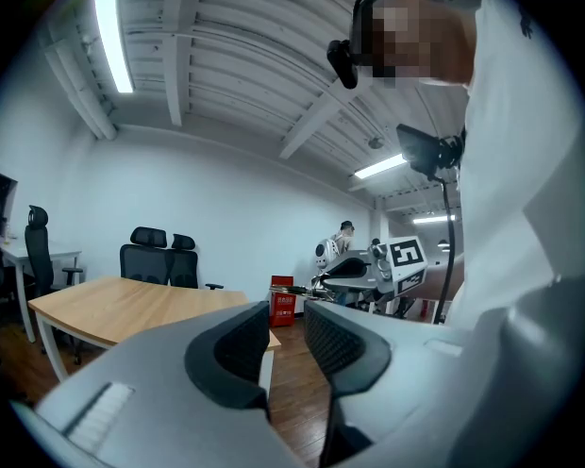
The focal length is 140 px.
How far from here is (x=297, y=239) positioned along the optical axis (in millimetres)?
1899

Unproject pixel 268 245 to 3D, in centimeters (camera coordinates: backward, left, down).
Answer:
(-170.5, 29.1, 14.3)

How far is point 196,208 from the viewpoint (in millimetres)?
1336

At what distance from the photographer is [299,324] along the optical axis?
159.5 centimetres

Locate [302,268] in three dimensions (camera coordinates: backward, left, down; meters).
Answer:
(-1.923, -0.136, 0.474)

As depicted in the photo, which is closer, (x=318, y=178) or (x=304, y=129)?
(x=304, y=129)

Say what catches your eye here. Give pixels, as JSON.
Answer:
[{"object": "clip", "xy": [292, 292]}]

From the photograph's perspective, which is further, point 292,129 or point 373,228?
point 373,228

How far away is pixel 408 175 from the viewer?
1.81 m

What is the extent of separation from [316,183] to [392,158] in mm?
1117

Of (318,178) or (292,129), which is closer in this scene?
(292,129)

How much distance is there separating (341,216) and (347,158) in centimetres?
91.8

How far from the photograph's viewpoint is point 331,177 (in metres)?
2.18

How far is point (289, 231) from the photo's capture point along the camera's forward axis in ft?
6.04

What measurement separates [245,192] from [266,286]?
114.6cm

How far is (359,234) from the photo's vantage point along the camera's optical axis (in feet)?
8.35

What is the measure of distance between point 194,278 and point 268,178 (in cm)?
141.8

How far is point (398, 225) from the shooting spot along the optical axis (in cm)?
308.5
